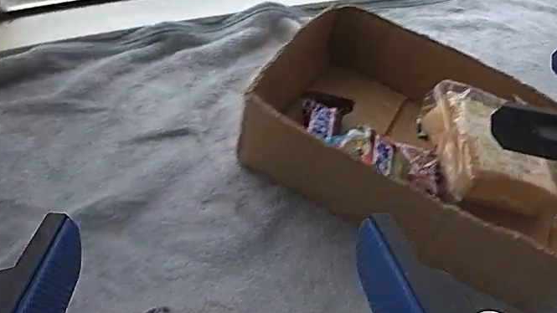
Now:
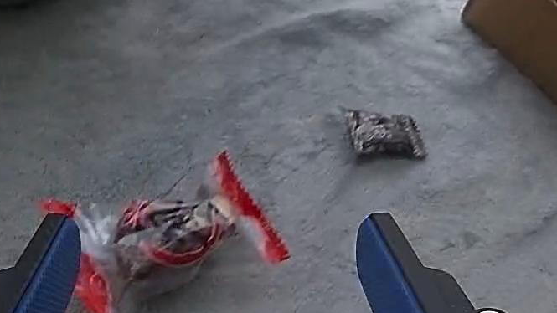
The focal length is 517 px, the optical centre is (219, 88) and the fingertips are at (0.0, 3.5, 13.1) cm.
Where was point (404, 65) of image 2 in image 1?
[162, 247]
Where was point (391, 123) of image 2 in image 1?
out of view
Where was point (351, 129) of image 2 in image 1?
out of view
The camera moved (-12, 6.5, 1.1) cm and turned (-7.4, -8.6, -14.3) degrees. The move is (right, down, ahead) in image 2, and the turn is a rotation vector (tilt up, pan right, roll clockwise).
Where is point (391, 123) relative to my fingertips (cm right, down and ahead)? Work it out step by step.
Same point in image 1: out of view, so can't triangulate
Depth by eye ≈ 26.1 cm
Right of the camera ≈ 9.0 cm
Down from the camera ≈ 1.8 cm
From the fingertips = (right, down, depth) - fingertips = (9.0, 1.8, 26.1) - (0.0, 3.5, 13.1) = (9.0, -1.7, 13.0) cm
Would closing now pinch that exact spot? no
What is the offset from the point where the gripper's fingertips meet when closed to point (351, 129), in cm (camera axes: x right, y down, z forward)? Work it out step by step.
Same point in image 1: out of view, so can't triangulate
Depth by eye ≈ 25.1 cm
Right of the camera ≈ 6.6 cm
Down from the camera ≈ 2.0 cm
From the fingertips = (right, down, depth) - fingertips = (6.6, 2.0, 25.1) - (0.0, 3.5, 13.1) = (6.6, -1.5, 12.0) cm
Would closing now pinch that exact spot? no
